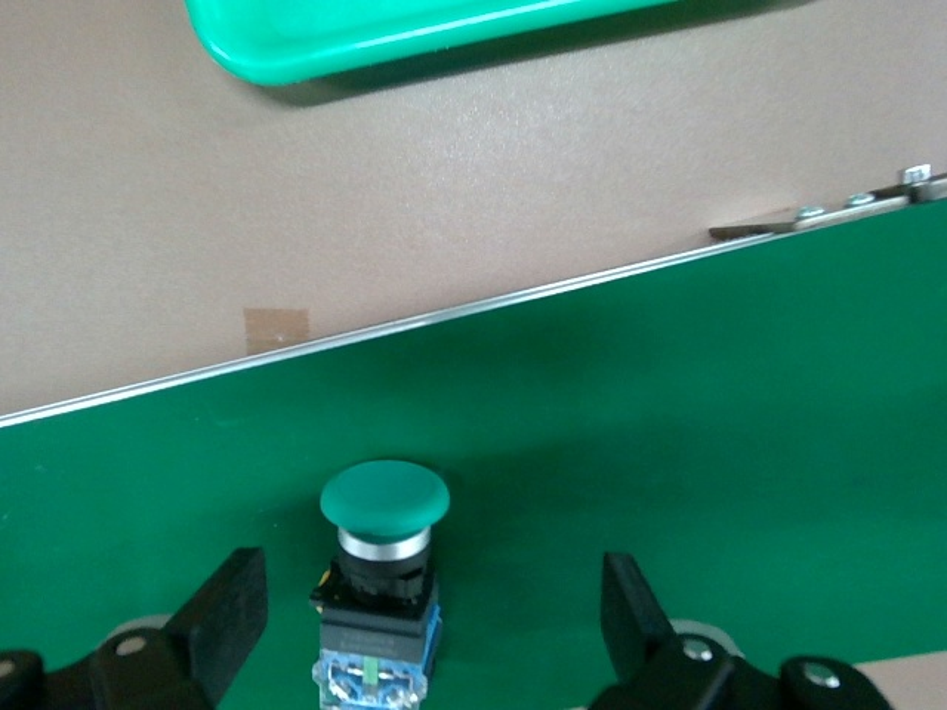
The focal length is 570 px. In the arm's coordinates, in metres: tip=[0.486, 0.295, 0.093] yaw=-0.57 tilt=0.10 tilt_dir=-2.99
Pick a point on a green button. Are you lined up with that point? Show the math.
Green button: pixel (382, 502)
Where the gripper would land: (450, 520)
Error right in the picture ≈ -0.019 m
Error up in the picture ≈ 0.014 m
Picture right, in the arm's axes = (cos(yaw), sin(yaw)) = (cos(-0.57), sin(-0.57)) = (0.842, -0.540)
Picture up, in the arm's axes = (-sin(yaw), cos(yaw)) = (0.540, 0.842)
Move = error right × picture right + error up × picture up = -0.019 × (0.842, -0.540) + 0.014 × (0.540, 0.842) = (-0.008, 0.022) m
Target = tip + move = (0.486, 0.295) + (-0.008, 0.022) = (0.478, 0.317) m
Distance to move = √((-0.008)² + 0.022²) = 0.023 m
Lined up (within 0.02 m)? 0.023 ≥ 0.02, so no
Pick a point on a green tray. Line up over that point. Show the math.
Green tray: pixel (268, 40)
Where the gripper would land: (450, 520)
Error right in the picture ≈ -0.073 m
Error up in the picture ≈ 0.170 m
Picture right, in the arm's axes = (cos(yaw), sin(yaw)) = (cos(-0.57), sin(-0.57)) = (0.842, -0.540)
Picture up, in the arm's axes = (-sin(yaw), cos(yaw)) = (0.540, 0.842)
Move = error right × picture right + error up × picture up = -0.073 × (0.842, -0.540) + 0.170 × (0.540, 0.842) = (0.030, 0.183) m
Target = tip + move = (0.486, 0.295) + (0.030, 0.183) = (0.516, 0.478) m
Distance to move = √(0.030² + 0.183²) = 0.185 m
Lined up before moving (within 0.02 m)? 0.185 ≥ 0.02, so no
